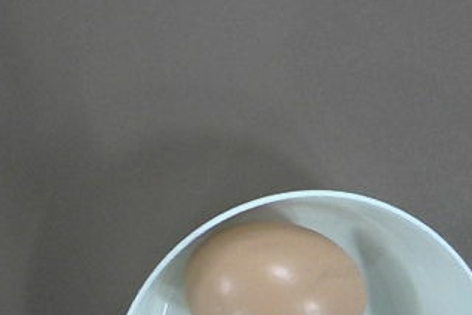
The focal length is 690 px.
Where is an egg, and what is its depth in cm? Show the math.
Pixel: (275, 288)
Endpoints: (184, 291), (365, 291)
Size in the image = 365 - 184 = 181 px
Physical size: about 5.9 cm
Depth = focal length * physical size / size in the image = 690 * 5.9 / 181 = 22.5 cm
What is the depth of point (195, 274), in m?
0.22
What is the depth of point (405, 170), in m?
0.26
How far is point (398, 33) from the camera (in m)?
0.26
